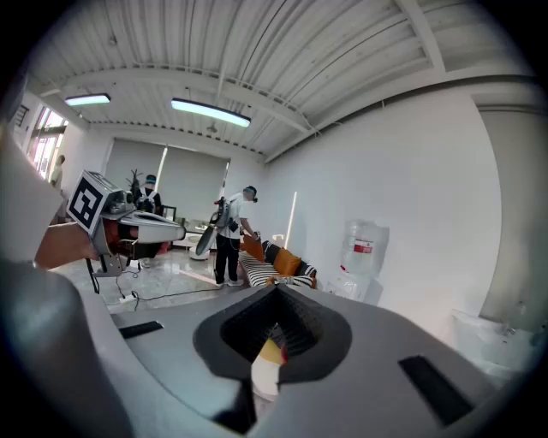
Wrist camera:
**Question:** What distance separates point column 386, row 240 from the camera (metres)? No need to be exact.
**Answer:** Approx. 0.89 metres.

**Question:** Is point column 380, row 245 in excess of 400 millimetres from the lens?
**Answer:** Yes.

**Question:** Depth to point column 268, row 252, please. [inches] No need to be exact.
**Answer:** Approx. 94 inches.

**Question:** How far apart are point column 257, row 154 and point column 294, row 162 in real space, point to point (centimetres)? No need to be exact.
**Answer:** Approx. 143 centimetres.

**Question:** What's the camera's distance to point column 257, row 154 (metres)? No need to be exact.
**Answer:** Approx. 3.26 metres.

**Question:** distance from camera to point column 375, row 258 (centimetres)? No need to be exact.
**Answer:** Approx. 93 centimetres.

